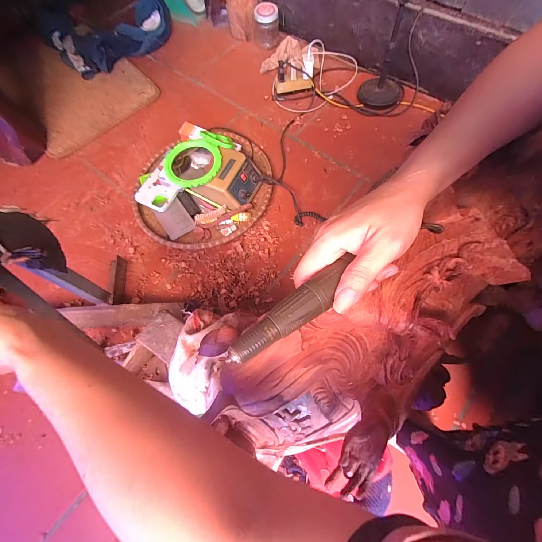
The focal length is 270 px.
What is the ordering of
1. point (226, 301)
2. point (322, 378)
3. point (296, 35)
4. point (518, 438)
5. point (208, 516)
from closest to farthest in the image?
point (208, 516) → point (518, 438) → point (322, 378) → point (226, 301) → point (296, 35)

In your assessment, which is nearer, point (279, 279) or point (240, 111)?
point (279, 279)

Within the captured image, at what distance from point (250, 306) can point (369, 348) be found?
13.39 inches

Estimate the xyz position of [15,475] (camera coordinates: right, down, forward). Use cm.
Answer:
(-44.7, 35.7, 46.7)

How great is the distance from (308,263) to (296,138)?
0.603 m

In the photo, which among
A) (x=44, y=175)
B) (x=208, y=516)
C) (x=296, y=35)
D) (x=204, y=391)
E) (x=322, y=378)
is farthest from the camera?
(x=296, y=35)

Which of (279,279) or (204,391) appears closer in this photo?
(204,391)

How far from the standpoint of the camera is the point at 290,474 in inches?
11.81

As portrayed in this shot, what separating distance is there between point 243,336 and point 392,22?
86.1cm

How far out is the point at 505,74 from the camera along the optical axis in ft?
0.734

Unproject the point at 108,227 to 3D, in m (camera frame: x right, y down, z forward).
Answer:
(-0.391, -0.105, 0.643)

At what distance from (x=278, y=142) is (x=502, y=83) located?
0.542m

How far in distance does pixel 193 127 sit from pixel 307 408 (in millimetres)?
672

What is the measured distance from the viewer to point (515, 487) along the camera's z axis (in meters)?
0.137

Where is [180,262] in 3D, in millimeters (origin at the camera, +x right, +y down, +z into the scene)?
(-204, -19, 601)

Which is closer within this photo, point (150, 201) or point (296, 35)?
point (150, 201)

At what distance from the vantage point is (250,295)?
22.19 inches

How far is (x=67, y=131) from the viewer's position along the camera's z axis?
747 mm

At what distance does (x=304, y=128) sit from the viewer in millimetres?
711

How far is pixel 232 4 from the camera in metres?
0.785

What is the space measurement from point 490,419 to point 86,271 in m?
0.833

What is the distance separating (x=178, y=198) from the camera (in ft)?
2.042

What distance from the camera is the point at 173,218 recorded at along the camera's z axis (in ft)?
1.975
